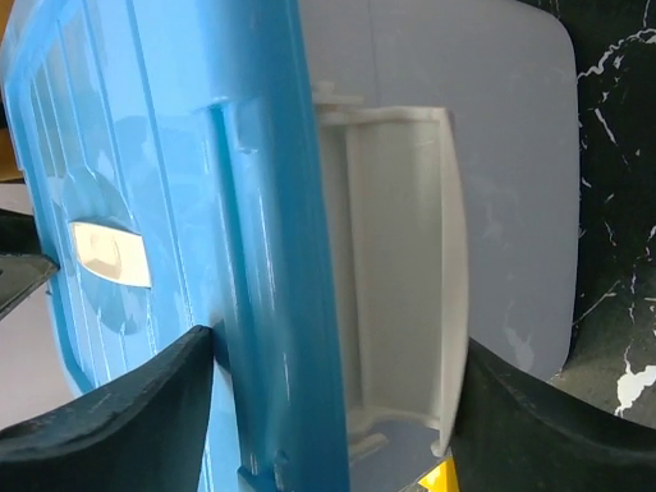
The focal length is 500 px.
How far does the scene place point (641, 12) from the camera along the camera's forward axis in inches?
7.86

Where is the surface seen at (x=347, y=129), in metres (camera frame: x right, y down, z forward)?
(0.005, -0.027, 0.119)

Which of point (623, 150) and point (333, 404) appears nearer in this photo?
point (333, 404)

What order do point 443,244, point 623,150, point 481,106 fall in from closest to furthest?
point 443,244 < point 481,106 < point 623,150

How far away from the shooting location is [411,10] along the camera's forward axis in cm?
15.1

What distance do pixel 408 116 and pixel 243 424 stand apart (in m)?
0.082

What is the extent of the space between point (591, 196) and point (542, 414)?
17.8 centimetres

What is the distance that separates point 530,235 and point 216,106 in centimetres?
14.3

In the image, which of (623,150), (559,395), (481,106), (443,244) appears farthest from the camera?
(623,150)

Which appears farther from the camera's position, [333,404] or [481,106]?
[481,106]

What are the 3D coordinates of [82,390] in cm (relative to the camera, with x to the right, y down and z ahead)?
(-16.2, 9.5, 32.7)

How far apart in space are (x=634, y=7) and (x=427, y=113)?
0.154 m

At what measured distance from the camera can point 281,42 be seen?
0.100 metres

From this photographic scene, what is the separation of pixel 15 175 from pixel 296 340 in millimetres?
454

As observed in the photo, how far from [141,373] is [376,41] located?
0.338 ft

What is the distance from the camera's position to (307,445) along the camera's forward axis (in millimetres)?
111

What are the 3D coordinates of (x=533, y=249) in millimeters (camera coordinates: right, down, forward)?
(84, 2, 202)

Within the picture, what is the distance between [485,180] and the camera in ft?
0.576

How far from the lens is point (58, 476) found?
0.058 m

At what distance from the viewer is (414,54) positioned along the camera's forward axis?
0.150 metres

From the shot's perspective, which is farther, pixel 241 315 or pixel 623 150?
pixel 623 150

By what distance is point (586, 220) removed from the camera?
22.9 cm

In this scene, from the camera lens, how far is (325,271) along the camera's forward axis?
0.355 feet
